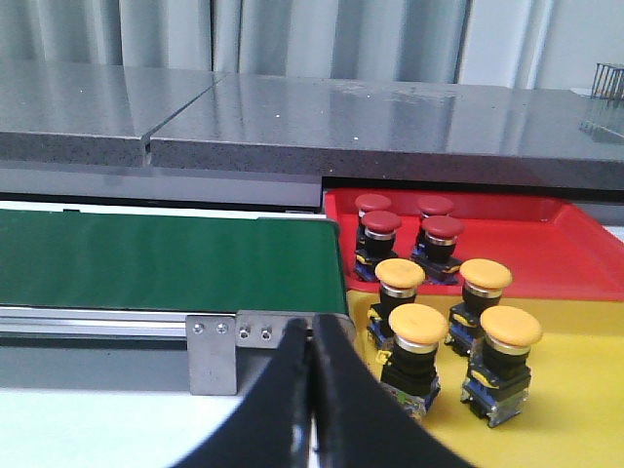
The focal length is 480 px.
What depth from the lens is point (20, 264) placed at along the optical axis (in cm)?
36.3

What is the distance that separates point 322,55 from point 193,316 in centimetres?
96.9

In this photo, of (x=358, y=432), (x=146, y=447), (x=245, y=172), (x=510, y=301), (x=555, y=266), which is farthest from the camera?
(x=245, y=172)

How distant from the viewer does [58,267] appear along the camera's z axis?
1.191 feet

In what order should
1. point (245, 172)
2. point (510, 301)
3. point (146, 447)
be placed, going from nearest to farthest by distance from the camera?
1. point (146, 447)
2. point (510, 301)
3. point (245, 172)

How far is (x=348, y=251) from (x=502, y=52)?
85.0cm

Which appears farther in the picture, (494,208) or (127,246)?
(494,208)

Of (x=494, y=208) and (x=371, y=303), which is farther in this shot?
(x=494, y=208)

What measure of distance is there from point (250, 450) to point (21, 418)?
0.332 meters

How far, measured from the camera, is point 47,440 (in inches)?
12.12

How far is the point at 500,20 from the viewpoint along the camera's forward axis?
112.4cm

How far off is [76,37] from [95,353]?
1.031 m

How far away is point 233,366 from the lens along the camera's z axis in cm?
33.8

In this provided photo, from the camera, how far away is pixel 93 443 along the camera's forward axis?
307 millimetres

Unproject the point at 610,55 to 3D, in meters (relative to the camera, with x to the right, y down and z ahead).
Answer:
(0.709, -0.394, 1.136)

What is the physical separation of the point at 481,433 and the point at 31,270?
1.112ft

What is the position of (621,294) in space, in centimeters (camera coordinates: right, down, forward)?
(27.7, 6.4, 42.9)

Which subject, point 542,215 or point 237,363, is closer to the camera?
point 237,363

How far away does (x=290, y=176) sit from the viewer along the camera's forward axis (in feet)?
2.053

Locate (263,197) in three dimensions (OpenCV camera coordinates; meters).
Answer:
(-0.061, -0.034, 0.646)

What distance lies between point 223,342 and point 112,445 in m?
0.091

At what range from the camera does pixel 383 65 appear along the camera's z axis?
1.195 m

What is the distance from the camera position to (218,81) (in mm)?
1029
